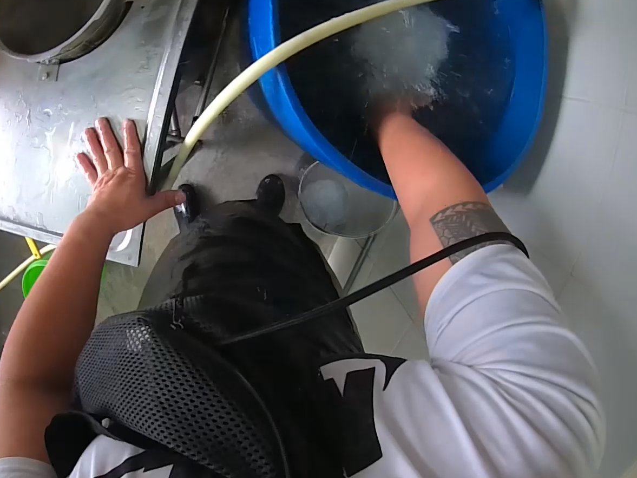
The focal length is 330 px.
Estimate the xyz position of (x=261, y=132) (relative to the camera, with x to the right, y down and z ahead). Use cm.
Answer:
(-20.1, -39.9, 119.3)

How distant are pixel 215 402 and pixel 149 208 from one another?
1.158ft

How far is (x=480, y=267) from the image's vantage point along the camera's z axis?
0.22 metres

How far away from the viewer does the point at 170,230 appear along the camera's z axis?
1.26m

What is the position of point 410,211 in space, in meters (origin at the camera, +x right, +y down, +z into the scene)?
(0.100, -0.030, 0.351)

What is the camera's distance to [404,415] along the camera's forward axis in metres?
0.16

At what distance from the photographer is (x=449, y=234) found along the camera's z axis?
0.868 ft

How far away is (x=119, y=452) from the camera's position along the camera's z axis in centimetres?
14.9

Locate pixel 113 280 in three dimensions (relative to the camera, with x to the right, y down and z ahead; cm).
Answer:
(-91.9, 17.9, 129.3)

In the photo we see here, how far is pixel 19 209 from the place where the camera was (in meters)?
0.41

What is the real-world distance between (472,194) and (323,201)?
0.82m

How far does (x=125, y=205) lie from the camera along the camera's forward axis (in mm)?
393

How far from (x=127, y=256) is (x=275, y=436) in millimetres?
451

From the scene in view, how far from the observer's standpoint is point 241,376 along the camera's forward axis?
15.8cm

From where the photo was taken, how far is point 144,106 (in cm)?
40.7

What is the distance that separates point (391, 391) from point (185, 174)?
115.6 centimetres
